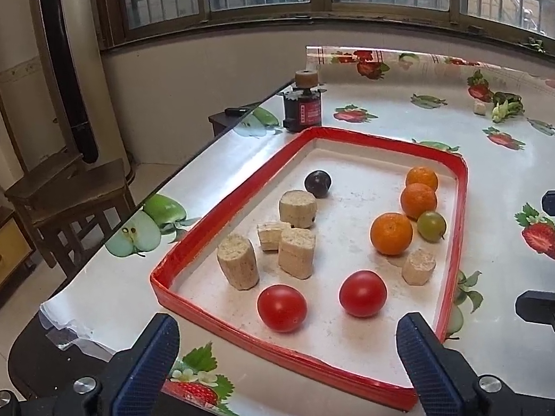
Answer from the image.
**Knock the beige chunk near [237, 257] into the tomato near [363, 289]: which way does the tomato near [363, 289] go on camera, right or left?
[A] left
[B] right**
[B]

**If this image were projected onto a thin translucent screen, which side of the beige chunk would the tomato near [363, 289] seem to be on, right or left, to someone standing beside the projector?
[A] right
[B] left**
[A]

